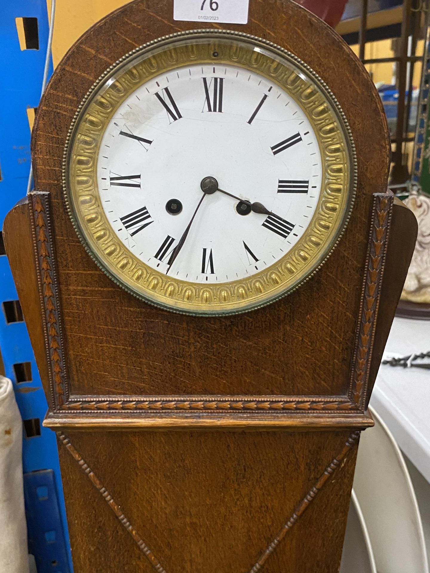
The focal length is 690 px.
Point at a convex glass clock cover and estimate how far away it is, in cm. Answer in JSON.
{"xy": [210, 172], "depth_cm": 47.5}
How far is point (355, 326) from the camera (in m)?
0.513
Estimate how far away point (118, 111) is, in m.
0.462
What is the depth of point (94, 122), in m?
0.462
